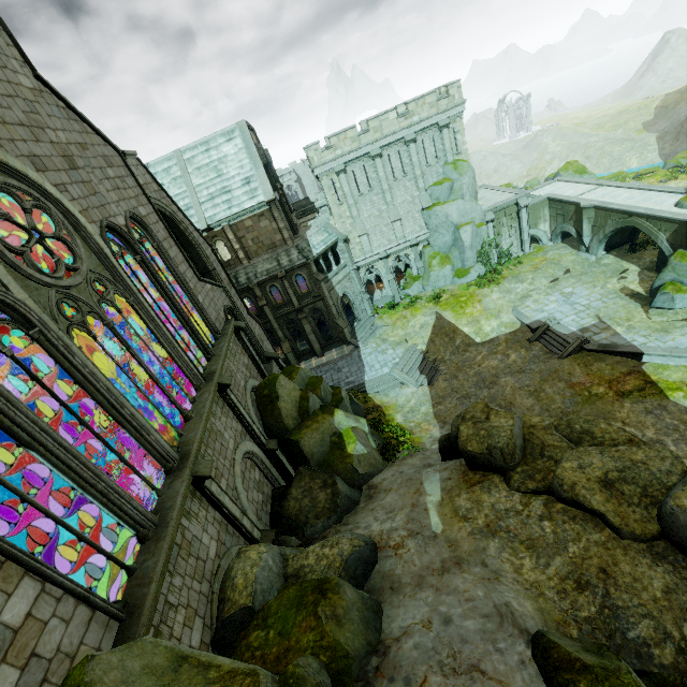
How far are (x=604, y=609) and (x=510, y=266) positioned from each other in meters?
32.2

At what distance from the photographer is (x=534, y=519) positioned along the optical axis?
10.7 metres

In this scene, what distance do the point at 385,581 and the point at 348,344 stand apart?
24651mm

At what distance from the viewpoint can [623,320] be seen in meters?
23.9

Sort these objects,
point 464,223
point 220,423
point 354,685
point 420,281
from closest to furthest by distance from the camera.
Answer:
point 354,685
point 220,423
point 464,223
point 420,281

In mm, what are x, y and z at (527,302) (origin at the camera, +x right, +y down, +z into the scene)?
(15819, -3551, 29516)

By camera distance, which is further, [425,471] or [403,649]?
[425,471]

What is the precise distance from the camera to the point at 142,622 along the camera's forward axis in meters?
7.07

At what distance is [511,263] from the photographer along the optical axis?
35.6m

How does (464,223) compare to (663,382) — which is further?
(464,223)

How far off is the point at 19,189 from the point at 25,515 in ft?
63.8

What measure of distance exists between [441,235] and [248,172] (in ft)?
59.8

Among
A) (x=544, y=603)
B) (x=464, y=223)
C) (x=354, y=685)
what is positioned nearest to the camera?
(x=354, y=685)

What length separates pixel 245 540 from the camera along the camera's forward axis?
12.6m

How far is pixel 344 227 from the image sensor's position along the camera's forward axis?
3256cm

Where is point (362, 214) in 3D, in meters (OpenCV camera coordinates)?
(1.77, -12.16, 32.28)

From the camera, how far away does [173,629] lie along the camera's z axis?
8.12m

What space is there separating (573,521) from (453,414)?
13.4 m

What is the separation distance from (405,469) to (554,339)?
1641cm

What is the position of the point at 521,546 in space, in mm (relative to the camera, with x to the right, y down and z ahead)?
(5237, 5996, 10125)

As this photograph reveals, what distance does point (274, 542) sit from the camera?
12.6 m

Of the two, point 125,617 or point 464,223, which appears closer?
point 125,617

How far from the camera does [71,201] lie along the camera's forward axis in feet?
36.3
